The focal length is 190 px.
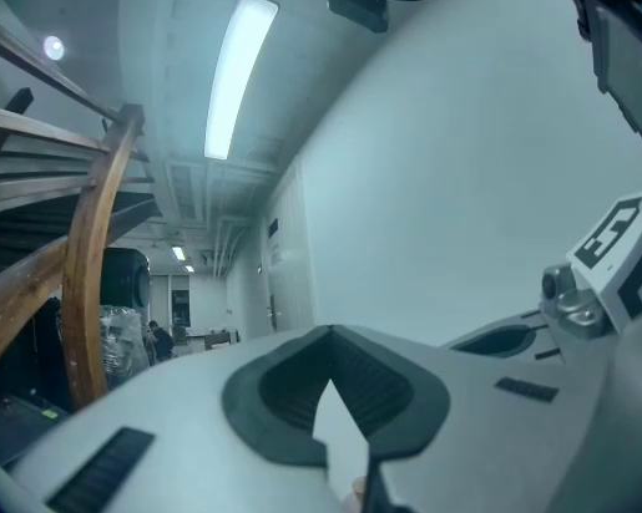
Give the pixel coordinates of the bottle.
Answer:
[358, 489]

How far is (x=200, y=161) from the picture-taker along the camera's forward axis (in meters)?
1.251

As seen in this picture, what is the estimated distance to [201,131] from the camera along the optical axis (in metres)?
1.119

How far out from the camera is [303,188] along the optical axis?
1130 mm

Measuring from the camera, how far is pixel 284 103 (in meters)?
1.045

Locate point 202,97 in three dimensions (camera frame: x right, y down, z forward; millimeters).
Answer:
(-794, -1015, 863)

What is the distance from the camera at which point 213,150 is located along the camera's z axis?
1073mm

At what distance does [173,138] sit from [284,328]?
1.728 meters

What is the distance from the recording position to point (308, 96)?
1009 mm

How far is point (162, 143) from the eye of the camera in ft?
3.249

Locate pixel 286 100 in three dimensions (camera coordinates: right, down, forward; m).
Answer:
(-0.248, -1.054, 1.017)

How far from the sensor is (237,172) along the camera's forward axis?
1443 mm
